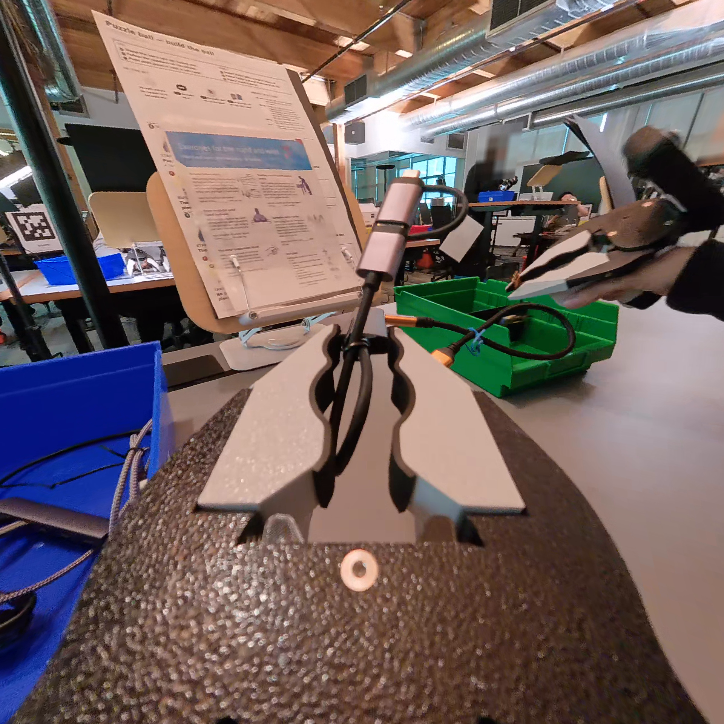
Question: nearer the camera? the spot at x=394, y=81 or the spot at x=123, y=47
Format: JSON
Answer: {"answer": "spot at x=123, y=47"}

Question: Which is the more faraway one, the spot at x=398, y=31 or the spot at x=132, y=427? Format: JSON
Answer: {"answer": "spot at x=398, y=31"}

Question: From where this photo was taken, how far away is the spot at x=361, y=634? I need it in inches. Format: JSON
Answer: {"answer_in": 1.7}

